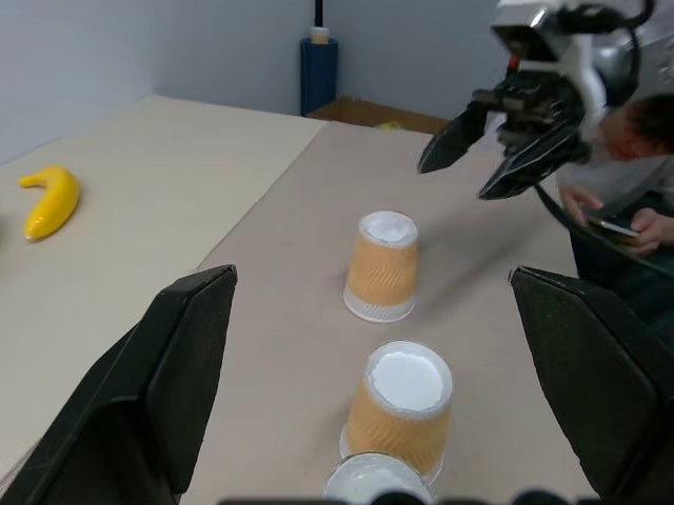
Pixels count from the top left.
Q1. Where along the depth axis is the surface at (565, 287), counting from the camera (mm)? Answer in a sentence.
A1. The range from the camera to the surface at (565, 287) is 81 mm.

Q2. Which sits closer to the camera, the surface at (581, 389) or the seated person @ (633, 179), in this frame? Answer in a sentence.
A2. Comparing the surface at (581, 389) and the seated person @ (633, 179), the smaller distance from the camera belongs to the surface at (581, 389).

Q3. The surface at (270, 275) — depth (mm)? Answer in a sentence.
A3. The estimated depth of the surface at (270, 275) from the camera is 427 mm.

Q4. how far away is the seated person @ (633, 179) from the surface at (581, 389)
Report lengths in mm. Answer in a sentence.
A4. The surface at (581, 389) and the seated person @ (633, 179) are 1061 mm apart.

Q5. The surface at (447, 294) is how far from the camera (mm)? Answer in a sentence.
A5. The estimated depth of the surface at (447, 294) from the camera is 412 mm.

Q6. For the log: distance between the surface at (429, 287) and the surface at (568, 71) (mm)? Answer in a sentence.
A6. distance from the surface at (429, 287) to the surface at (568, 71) is roughly 224 mm

